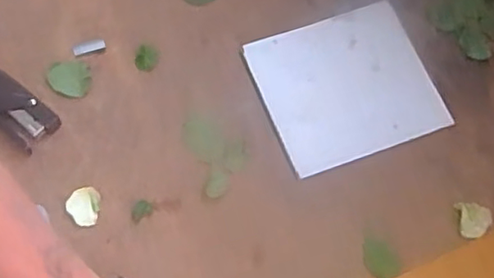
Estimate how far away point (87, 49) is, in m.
0.656
